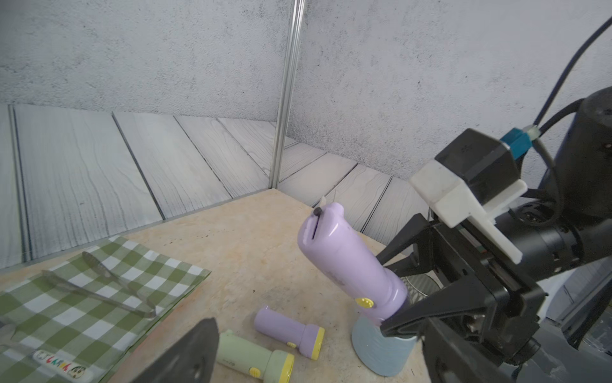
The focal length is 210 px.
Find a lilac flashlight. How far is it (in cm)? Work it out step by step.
Location: (300, 335)
Opposite edges: (254, 318), (321, 344)
Apparent size = √((321 − 254)² + (344 − 318)²) = 72 px
Physical size ≈ 11.6 cm
Distance from the camera = focal length × physical size ÷ apparent size = 210 × 11.6 ÷ 72 = 33.8 cm
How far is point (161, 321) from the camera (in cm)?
33.7
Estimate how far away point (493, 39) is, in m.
0.524
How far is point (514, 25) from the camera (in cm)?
50.2
